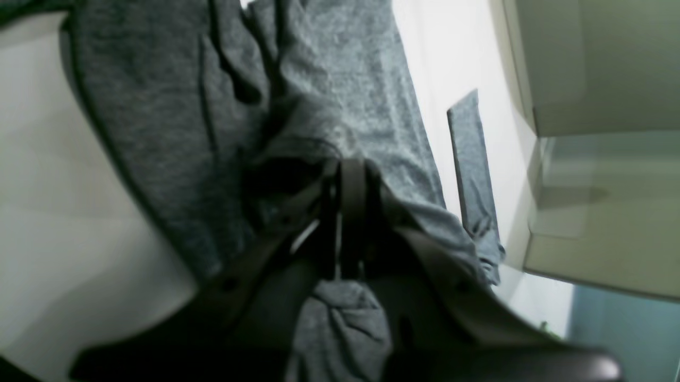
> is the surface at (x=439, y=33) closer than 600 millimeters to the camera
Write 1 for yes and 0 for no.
1
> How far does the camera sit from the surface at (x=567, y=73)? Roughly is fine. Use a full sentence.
The camera is separated from the surface at (x=567, y=73) by 604 millimeters.
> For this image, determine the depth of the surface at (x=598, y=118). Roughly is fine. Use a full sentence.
The surface at (x=598, y=118) lies at roughly 641 millimeters from the camera.
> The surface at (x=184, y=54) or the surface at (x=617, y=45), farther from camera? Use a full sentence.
Of the surface at (x=184, y=54) and the surface at (x=617, y=45), the more remote from the camera is the surface at (x=617, y=45).
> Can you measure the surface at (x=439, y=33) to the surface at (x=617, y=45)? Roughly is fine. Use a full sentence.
The distance of the surface at (x=439, y=33) from the surface at (x=617, y=45) is about 421 millimeters.
